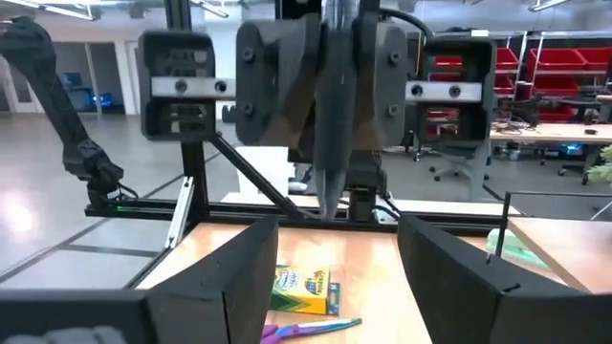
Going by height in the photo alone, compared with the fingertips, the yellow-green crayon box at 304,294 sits lower.
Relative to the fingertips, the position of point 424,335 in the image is lower.
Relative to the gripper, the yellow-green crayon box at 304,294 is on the left.
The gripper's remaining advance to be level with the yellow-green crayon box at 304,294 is 0.24 meters.
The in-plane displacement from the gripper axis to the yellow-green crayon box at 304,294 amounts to 0.02 meters left and 0.25 meters down.
